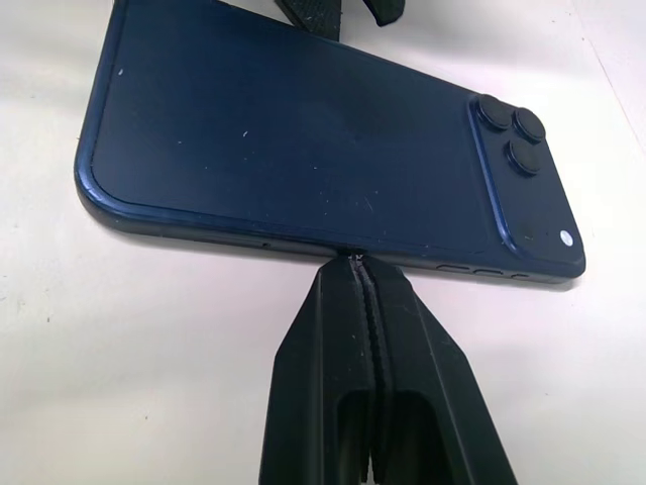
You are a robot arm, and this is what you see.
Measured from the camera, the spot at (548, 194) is 145 millimetres away.
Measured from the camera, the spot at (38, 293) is 82 millimetres away.
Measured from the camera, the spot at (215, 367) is 88 millimetres away.
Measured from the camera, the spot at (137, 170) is 89 millimetres away.
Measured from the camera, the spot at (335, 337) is 63 millimetres away.
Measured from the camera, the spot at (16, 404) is 75 millimetres away.
